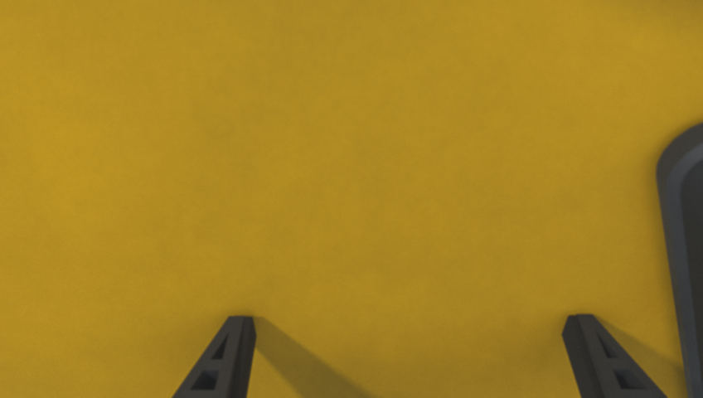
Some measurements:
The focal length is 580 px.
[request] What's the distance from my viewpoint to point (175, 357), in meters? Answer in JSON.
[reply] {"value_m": 0.160}
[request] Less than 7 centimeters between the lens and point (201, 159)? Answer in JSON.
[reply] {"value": false}
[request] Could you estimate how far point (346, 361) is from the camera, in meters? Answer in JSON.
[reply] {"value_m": 0.159}
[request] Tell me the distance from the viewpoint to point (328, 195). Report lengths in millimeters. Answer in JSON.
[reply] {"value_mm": 120}
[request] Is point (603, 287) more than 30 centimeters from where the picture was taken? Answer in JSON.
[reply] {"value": false}
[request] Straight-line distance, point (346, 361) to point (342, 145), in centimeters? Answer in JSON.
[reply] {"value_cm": 7.2}
